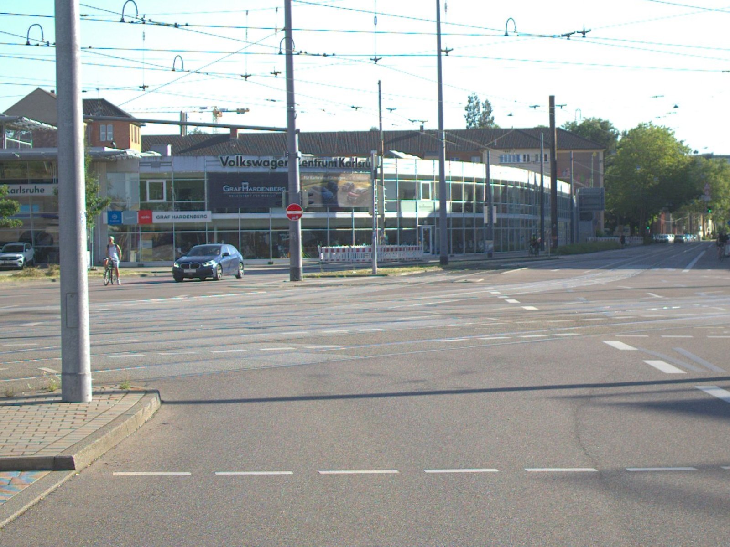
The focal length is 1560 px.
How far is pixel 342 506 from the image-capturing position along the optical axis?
30.5ft

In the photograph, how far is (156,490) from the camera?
9.75 m

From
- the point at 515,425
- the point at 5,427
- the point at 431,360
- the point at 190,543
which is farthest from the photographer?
the point at 431,360

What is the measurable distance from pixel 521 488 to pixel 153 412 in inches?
159

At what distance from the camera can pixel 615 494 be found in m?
9.80

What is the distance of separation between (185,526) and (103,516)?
1.82 feet

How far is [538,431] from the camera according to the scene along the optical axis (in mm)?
13030

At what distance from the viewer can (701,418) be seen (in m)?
14.1

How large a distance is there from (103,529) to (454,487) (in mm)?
2510

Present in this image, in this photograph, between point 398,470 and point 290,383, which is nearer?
point 398,470

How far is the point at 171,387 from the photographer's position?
53.1ft

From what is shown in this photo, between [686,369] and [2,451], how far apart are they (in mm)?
10275

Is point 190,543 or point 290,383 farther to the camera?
point 290,383

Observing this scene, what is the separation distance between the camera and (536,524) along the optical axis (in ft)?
28.3

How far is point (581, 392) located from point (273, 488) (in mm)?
6934

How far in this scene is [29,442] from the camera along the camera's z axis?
36.4 ft

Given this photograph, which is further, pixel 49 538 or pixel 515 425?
pixel 515 425

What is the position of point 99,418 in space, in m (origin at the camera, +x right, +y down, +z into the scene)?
(-2.14, 1.16, 12.62)

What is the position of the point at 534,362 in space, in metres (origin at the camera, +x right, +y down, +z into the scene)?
(2.11, 1.09, 19.39)

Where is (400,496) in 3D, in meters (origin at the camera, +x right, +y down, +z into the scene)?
(0.21, 1.36, 9.56)

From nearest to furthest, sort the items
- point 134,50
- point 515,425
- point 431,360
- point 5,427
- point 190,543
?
point 190,543, point 5,427, point 515,425, point 431,360, point 134,50

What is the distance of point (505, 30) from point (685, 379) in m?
13.4

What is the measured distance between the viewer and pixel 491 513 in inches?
355
